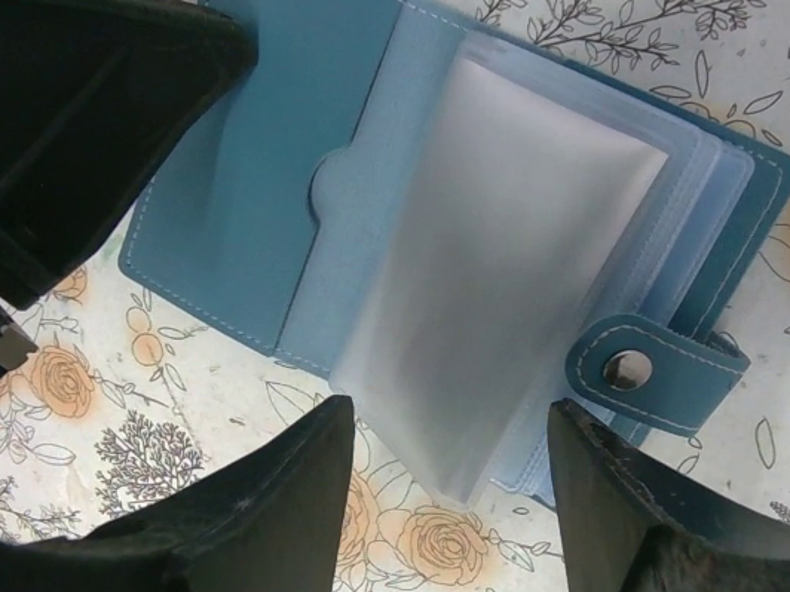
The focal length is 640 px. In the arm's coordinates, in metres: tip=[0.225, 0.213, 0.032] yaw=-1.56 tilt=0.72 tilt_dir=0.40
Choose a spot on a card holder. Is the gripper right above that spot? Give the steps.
Card holder: pixel (282, 196)
Where the gripper would land: (458, 404)
Error right in the picture: about -0.056 m
Error up in the picture: about 0.049 m
Picture right, in the arm's axes = (cos(yaw), sin(yaw)) = (cos(-1.56), sin(-1.56)) = (0.011, -1.000)
Picture up, in the arm's axes = (-sin(yaw), cos(yaw)) = (1.000, 0.011)
Move = error right * picture right + error up * picture up = -0.056 * (0.011, -1.000) + 0.049 * (1.000, 0.011) = (0.048, 0.057) m
Target = tip + move = (0.225, 0.213) + (0.048, 0.057) = (0.273, 0.270) m
Distance to move = sqrt(0.048^2 + 0.057^2) = 0.075 m
Lined up (within 0.02 m)? 0.075 >= 0.02, so no
